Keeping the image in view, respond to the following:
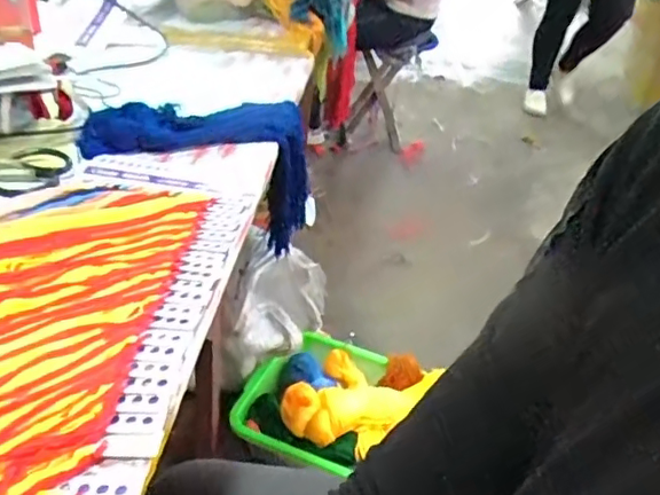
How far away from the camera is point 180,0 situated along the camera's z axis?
1.667m

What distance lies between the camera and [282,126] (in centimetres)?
106.9

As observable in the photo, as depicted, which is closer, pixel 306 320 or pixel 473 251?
pixel 306 320

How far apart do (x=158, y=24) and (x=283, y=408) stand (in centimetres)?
110.0

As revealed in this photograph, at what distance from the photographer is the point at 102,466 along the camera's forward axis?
0.476 metres

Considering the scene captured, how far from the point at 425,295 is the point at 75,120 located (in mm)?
1381

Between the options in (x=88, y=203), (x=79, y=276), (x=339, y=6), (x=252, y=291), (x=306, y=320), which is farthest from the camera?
(x=339, y=6)

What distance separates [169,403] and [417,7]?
228.3 cm

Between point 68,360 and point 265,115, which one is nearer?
point 68,360

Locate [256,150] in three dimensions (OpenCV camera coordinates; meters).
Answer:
(-0.115, -0.151, 0.991)

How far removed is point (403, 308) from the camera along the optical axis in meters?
2.088

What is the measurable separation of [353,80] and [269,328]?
1857mm

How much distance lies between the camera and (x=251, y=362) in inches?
49.67

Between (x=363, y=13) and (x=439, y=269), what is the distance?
126.4cm

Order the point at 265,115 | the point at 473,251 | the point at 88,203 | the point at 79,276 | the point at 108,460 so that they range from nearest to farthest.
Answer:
1. the point at 108,460
2. the point at 79,276
3. the point at 88,203
4. the point at 265,115
5. the point at 473,251

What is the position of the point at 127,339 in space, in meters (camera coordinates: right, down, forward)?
(-0.188, 0.086, 0.591)

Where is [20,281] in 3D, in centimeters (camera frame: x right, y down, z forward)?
(-30.0, 3.3, 61.6)

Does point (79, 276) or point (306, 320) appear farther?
point (306, 320)

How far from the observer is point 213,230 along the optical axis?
776 millimetres

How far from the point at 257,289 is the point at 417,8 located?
1754 millimetres

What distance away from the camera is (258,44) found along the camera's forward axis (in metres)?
1.466

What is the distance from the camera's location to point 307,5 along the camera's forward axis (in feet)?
5.796

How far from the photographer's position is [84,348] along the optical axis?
566 mm
